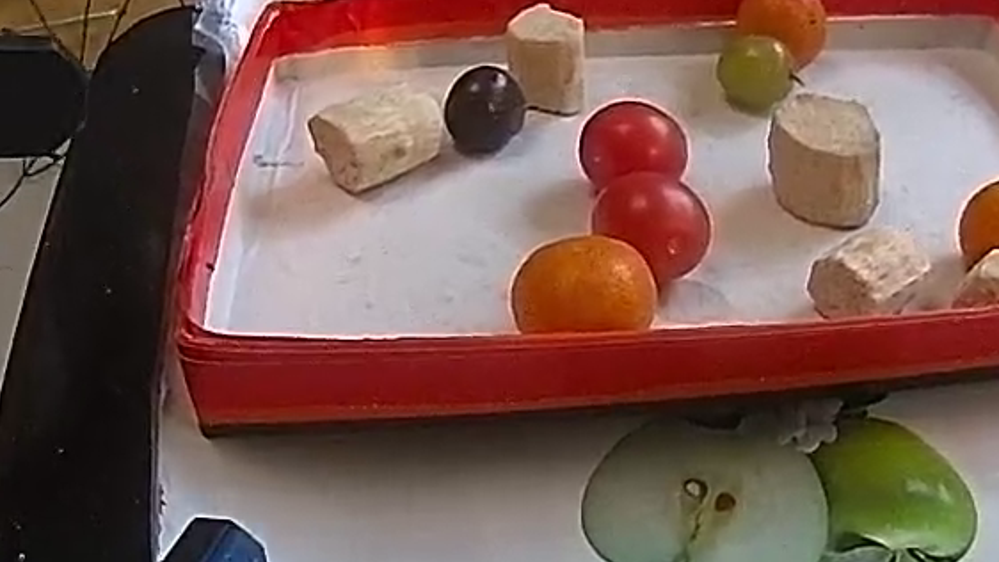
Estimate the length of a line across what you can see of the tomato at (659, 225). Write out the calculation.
Real span ≈ 3.2 cm
Endpoints: (608, 184), (701, 259)
Apparent span = √((701 - 608)² + (259 - 184)²) = 119 px
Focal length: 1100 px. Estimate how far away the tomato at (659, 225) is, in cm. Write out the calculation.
Depth = focal length × real span / apparent span = 1100 × 3.2 / 119 = 29.6 cm
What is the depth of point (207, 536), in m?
0.106
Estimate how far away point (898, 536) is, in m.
0.244
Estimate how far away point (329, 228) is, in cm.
31.8
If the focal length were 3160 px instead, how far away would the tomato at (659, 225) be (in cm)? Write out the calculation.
Depth = focal length × real span / apparent span = 3160 × 3.2 / 119 = 85.0 cm
